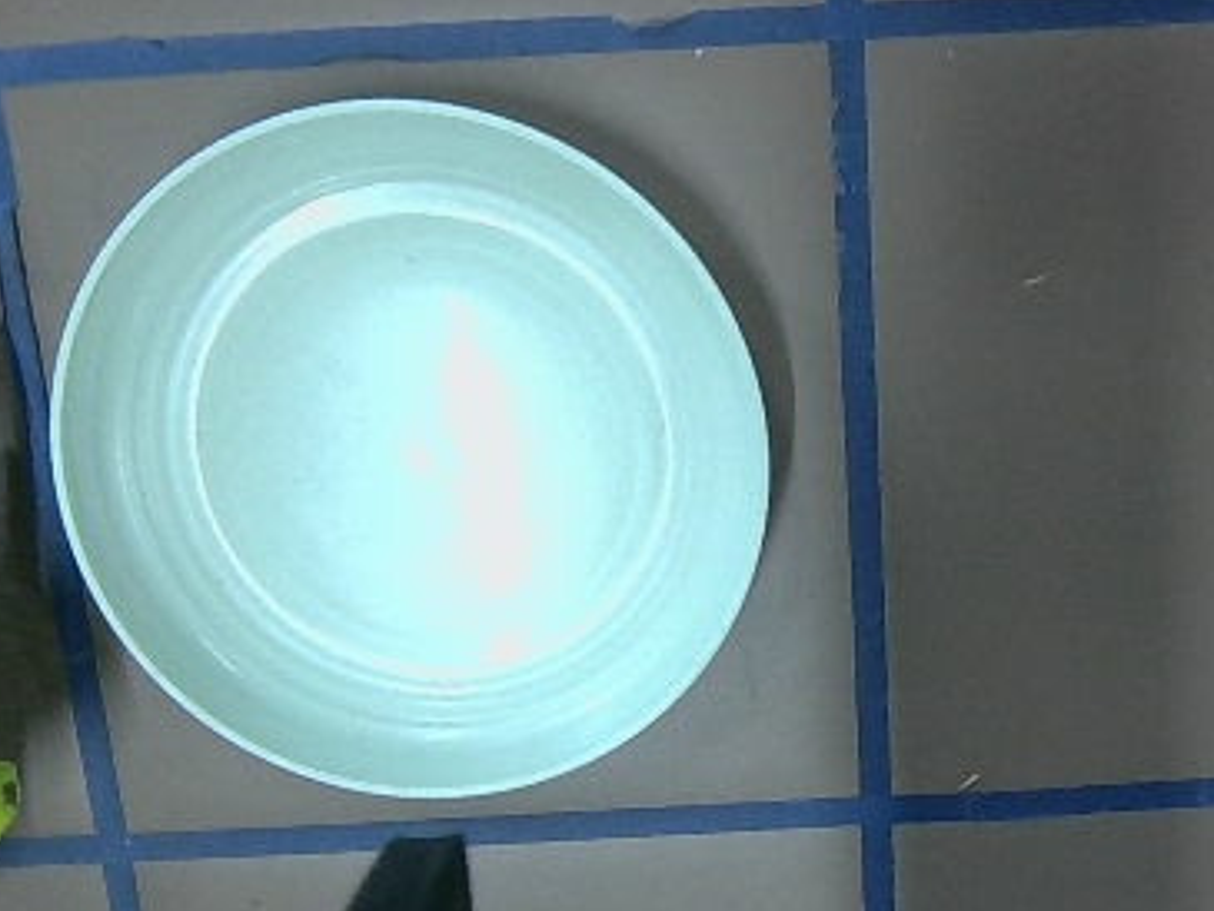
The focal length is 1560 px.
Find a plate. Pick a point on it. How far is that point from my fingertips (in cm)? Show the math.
Where the fingertips would meet: pixel (936, 864), depth ≈ 15.9 cm
Plate: pixel (410, 433), depth ≈ 44.5 cm
Ahead = object depth - fingertip depth = 44.5 - 15.9 = 28.6 cm
Right of the fingertips ≈ -13.0 cm
Down from the fingertips ≈ -5.4 cm
Total distance = √(ahead² + right² + down²) = √(28.6² + (-13.0)² + (-5.4)²) = 31.9 cm
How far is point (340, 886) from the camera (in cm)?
48.9
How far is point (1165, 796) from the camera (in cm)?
48.5
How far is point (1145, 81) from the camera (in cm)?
42.9
